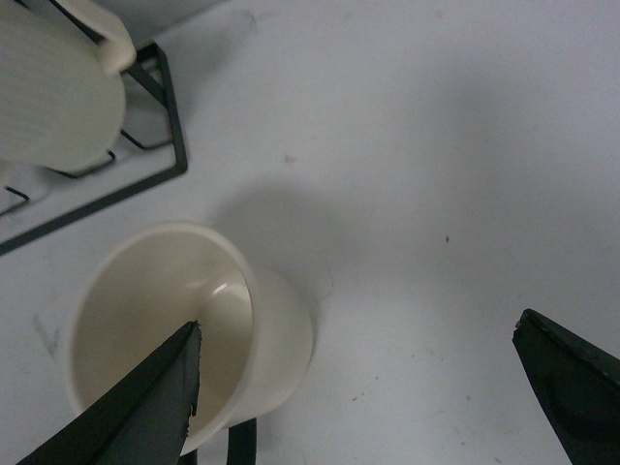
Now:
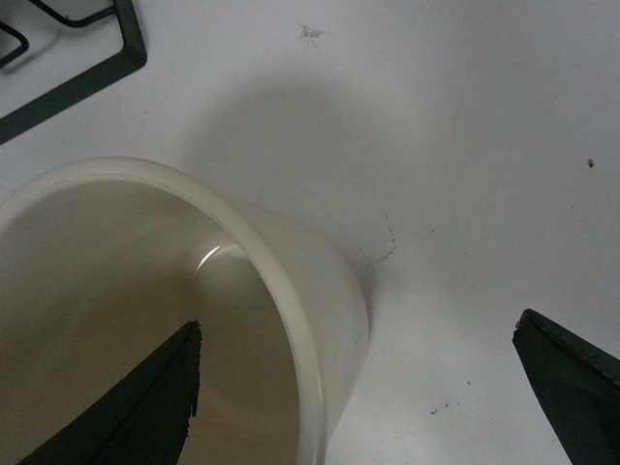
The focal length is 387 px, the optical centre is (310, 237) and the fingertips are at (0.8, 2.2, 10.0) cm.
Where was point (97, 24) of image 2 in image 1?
[159, 148]
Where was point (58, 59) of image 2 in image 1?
[131, 168]
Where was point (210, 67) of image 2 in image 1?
[227, 177]
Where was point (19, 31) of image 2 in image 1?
[109, 150]
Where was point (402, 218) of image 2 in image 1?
[338, 271]
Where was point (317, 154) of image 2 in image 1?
[289, 231]
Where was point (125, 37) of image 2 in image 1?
[176, 157]
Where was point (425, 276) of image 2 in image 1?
[351, 307]
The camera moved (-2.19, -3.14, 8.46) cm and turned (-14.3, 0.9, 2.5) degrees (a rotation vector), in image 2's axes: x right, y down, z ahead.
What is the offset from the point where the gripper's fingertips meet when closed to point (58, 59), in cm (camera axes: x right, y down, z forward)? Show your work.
Same point in image 1: (131, 168)
Lens distortion: small
Without the rotation = (131, 168) rotated by (14.3, -0.9, -2.5) degrees = (104, 69)
Shift in x = 104 - 58 = 46 px
Pixels from centre = 104 - 310 = -206 px
Depth = (focal length · move right - pixels from centre · move ahead) / shift = (387 · (-2.19) - (-206) · 8.46) / 46 = (-847.53 - (-1742.76)) / 46 = 895.23 / 46 = 19.5 cm
Right of the camera ≈ -12.9 cm
Down from the camera ≈ -9.0 cm
From the fingertips = (right, down, depth) - fingertips = (-12.9, -9.0, 19.5) - (0.8, 2.2, 10.0) = (-13.7, -11.2, 9.5) cm
Between the fingers? no
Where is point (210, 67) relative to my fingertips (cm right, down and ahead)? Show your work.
Same point in image 1: (227, 177)
Lens distortion: small
Without the rotation = (227, 177) rotated by (14.3, -0.9, -2.5) degrees = (209, 76)
Shift in y = 76 - 67 = 9 px, too small to triangulate
Depth ≈ 17.5 cm
Right of the camera = (x - centre x) · depth / focal length = (210 - 310) · 17.5 / 387 = -4.5 cm
Down from the camera = (y - centre y) · depth / focal length = (67 - 237) · 17.5 / 387 = -7.7 cm
From the fingertips = (right, down, depth) - fingertips = (-4.5, -7.7, 17.5) - (0.8, 2.2, 10.0) = (-5.3, -9.9, 7.5) cm
Between the fingers? no
